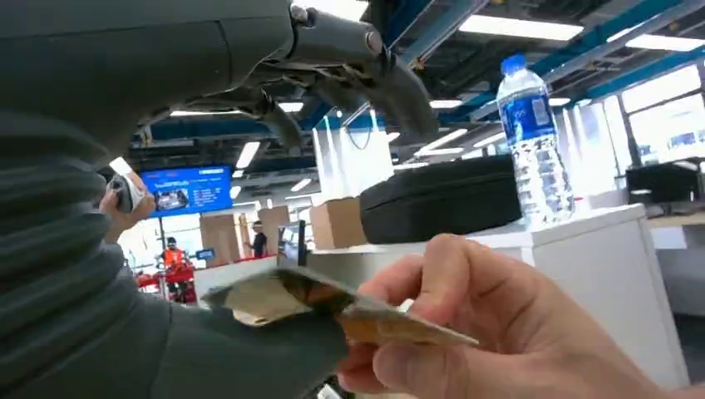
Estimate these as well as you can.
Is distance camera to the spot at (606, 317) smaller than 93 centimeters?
Yep

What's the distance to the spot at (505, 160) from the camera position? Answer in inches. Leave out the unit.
20.2

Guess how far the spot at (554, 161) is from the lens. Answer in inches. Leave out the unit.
17.5

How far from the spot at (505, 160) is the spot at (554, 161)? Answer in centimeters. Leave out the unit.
7.7

